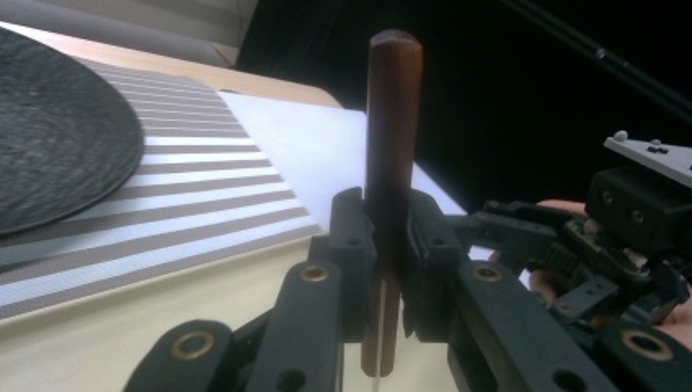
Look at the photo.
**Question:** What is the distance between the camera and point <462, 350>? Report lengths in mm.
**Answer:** Approximately 72 mm.

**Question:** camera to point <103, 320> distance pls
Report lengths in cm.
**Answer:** Maybe 17.5 cm.

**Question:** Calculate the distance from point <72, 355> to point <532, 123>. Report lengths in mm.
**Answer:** 865 mm

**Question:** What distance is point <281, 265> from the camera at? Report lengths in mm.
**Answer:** Point <281, 265> sits about 264 mm away.

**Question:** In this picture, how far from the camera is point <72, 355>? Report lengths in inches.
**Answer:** About 6.3 in.

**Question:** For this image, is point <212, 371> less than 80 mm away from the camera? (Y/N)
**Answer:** Y

